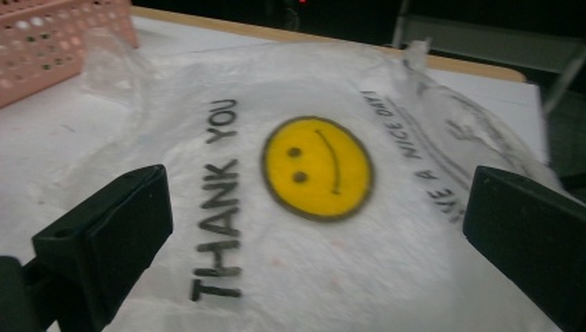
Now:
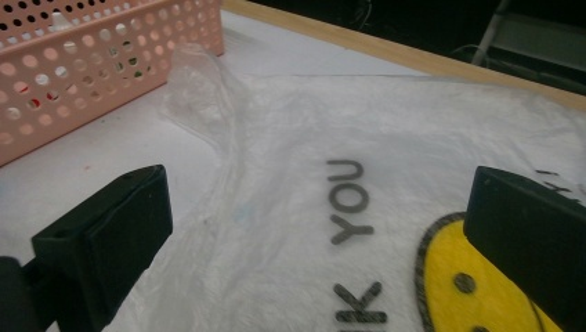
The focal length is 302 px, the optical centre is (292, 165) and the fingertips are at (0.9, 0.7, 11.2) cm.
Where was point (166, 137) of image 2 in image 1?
[86, 104]
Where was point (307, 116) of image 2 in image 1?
[201, 79]
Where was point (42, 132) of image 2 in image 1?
out of view
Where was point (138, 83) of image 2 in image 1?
[59, 69]
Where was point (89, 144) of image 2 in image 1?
[17, 115]
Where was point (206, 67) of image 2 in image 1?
[114, 46]
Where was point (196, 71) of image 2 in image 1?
[106, 50]
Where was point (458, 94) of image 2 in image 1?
[313, 52]
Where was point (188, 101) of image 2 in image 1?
[103, 76]
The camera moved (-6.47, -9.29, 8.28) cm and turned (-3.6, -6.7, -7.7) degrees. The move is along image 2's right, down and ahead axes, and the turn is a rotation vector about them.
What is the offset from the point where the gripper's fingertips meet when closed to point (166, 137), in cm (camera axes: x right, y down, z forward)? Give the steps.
Match in image 1: (86, 104)
Lens distortion: small
With the camera's turn undone = (86, 104) rotated by (3.6, 6.7, 7.7) degrees = (142, 65)
Shift in y = 65 - 137 = -72 px
Pixels from centre = 65 - 165 = -100 px
Depth = (focal length * move down - pixels from centre * move ahead) / shift = (302 * (-9.29) - (-100) * 8.28) / (-72) = (-2805.58 - (-828)) / (-72) = -1977.58 / (-72) = 27.5 cm
Right of the camera = (x - centre x) * depth / focal length = (166 - 292) * 27.5 / 302 = -11.5 cm
Down from the camera = (y - centre y) * depth / focal length = (137 - 165) * 27.5 / 302 = -2.5 cm
From the fingertips = (right, down, depth) - fingertips = (-11.5, -2.5, 27.5) - (0.9, 0.7, 11.2) = (-12.4, -3.2, 16.3) cm
Is that point where the fingertips would close? no
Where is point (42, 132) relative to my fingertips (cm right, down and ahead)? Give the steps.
Match in image 1: out of view, so can't triangulate
Estimated depth ~ 25.3 cm
Right of the camera ~ -21.2 cm
Down from the camera ~ -2.9 cm
From the fingertips = (right, down, depth) - fingertips = (-21.2, -2.9, 25.3) - (0.9, 0.7, 11.2) = (-22.1, -3.6, 14.1) cm
Is that point where the fingertips would close? no
